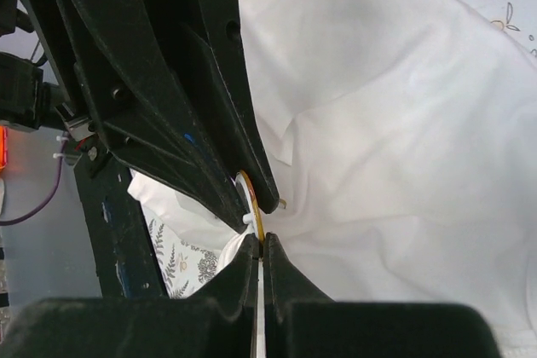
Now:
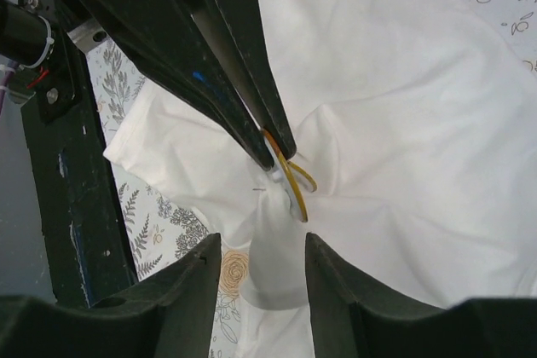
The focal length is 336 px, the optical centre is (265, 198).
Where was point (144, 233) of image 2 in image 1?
[172, 262]
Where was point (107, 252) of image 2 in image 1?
[147, 285]
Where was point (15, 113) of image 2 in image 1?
[70, 173]
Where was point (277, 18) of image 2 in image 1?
[254, 42]
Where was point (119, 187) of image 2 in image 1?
[149, 224]
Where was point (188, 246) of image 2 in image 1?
[208, 269]
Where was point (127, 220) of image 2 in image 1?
[158, 252]
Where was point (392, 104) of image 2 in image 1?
[366, 97]
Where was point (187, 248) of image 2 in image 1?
[208, 271]
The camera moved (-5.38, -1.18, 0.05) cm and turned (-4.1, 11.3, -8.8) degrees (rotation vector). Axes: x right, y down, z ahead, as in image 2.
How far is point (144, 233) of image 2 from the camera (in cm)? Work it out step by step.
Same point in image 1: (172, 262)
Lens distortion: small
With the camera's turn undone = (172, 262) rotated by (4.1, -11.3, 8.8) degrees = (89, 220)
Shift in x = 89 - 144 = -55 px
Pixels from centre = 89 - 265 = -176 px
Depth = (focal length * move right - pixels from centre * move ahead) / shift = (336 * (-5.38) - (-176) * 0.05) / (-55) = (-1807.68 - (-8.8)) / (-55) = -1798.88 / (-55) = 32.7 cm
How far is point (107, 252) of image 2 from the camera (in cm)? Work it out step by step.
Same point in image 1: (147, 285)
Lens distortion: small
With the camera's turn undone = (147, 285) rotated by (4.1, -11.3, 8.8) degrees = (57, 241)
Shift in x = 57 - 107 = -50 px
Pixels from centre = 57 - 265 = -208 px
Depth = (focal length * move right - pixels from centre * move ahead) / shift = (336 * (-5.38) - (-208) * 0.05) / (-50) = (-1807.68 - (-10.4)) / (-50) = -1797.28 / (-50) = 35.9 cm
